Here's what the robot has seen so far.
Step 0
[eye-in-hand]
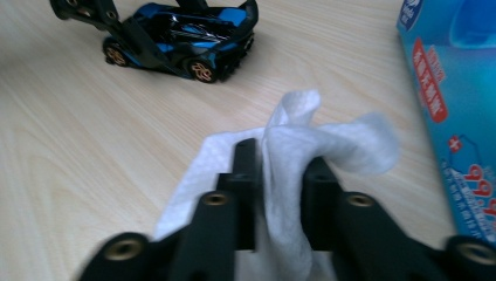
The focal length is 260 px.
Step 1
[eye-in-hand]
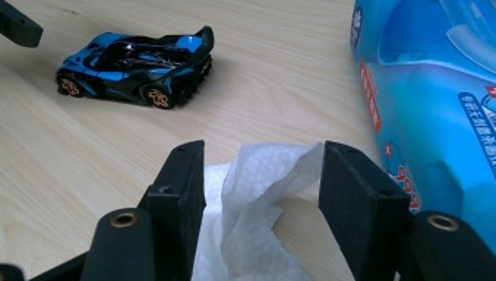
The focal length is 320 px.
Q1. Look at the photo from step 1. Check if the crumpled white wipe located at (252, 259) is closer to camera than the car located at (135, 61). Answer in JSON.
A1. {"answer": true}

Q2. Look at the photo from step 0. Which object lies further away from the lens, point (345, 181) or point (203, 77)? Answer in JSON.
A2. {"answer": "point (203, 77)"}

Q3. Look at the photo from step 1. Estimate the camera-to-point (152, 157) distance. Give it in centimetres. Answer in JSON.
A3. {"answer_cm": 20.9}

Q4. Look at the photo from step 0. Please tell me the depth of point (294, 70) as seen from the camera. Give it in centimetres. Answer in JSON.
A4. {"answer_cm": 19.6}

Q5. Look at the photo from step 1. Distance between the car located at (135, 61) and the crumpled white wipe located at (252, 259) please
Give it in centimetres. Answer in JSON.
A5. {"answer_cm": 18.3}

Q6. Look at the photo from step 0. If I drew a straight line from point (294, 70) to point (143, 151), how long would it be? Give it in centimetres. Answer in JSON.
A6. {"answer_cm": 12.5}

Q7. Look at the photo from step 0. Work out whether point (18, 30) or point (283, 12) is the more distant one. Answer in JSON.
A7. {"answer": "point (18, 30)"}

